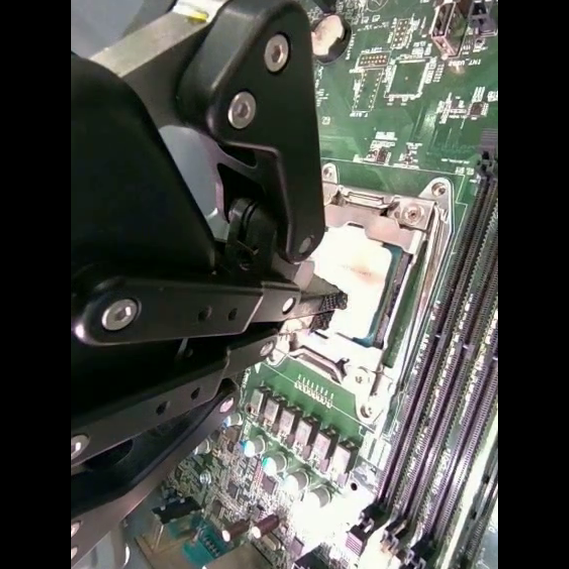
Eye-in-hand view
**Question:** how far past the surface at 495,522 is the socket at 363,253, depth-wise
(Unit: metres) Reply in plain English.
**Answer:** It's 0.034 m farther away.

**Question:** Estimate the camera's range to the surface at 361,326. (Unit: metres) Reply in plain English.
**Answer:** Looks like 0.164 m.

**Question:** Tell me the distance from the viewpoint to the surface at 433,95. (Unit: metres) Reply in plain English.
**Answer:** Roughly 0.160 m from the viewpoint.

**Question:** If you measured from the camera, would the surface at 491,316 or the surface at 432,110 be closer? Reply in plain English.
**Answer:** It looks like the surface at 491,316 is nearer.

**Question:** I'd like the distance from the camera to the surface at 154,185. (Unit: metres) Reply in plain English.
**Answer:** The depth is 0.067 m.

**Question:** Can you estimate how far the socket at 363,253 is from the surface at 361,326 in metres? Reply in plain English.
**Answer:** Straight line: 0.030 m.

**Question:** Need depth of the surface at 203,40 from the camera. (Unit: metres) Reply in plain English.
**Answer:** I'd say 0.069 m.

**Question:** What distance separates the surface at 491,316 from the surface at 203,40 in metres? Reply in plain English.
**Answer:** Looks like 0.122 m.

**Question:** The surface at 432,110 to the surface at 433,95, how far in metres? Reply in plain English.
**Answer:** They're about 0.007 m apart.

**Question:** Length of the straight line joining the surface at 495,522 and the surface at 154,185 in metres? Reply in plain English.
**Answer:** Looks like 0.147 m.

